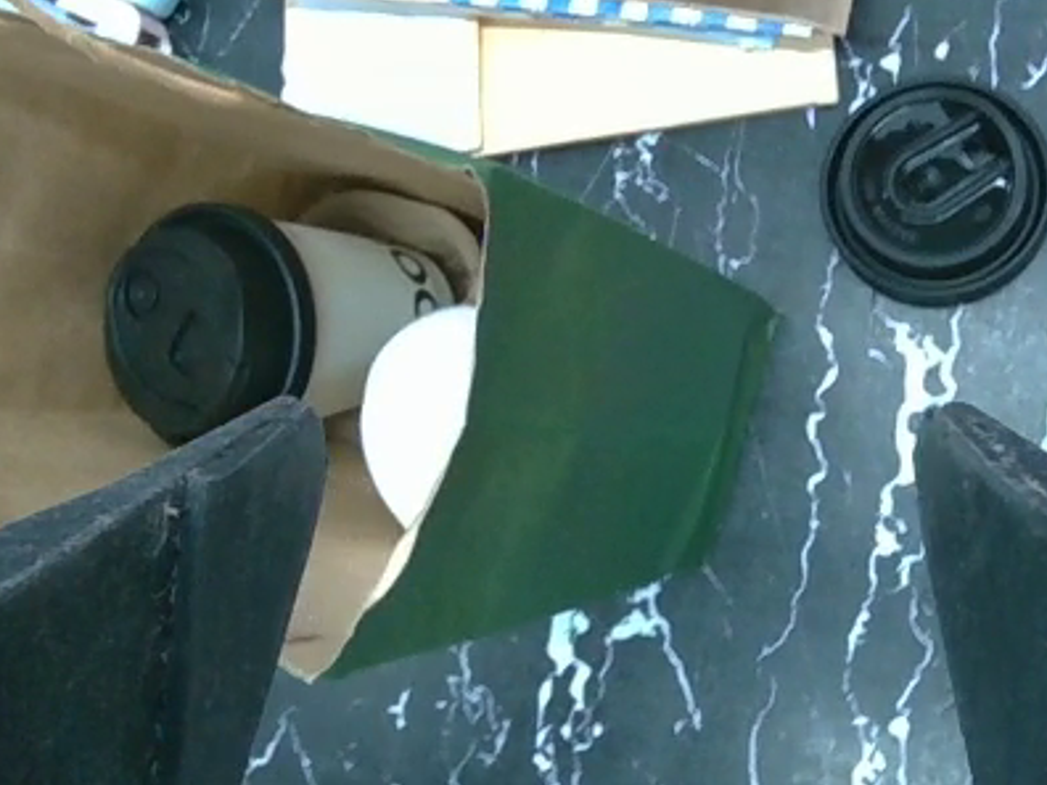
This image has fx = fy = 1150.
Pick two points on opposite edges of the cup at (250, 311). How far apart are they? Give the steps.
Physical span ≈ 13.0 cm
Endpoints: (107, 338), (442, 276)
Span in the image = √((442 - 107)² + (338 - 276)²) = 341 px
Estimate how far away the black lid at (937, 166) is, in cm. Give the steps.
Physical span ≈ 8.5 cm
Endpoints: (937, 83), (937, 305)
Span in the image = 305 - 83 = 222 px
Depth = focal length × physical span / span in the image = 1150 × 8.5 / 222 = 44.0 cm
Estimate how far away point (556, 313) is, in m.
0.269
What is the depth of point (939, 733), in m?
0.431
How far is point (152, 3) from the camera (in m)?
0.574
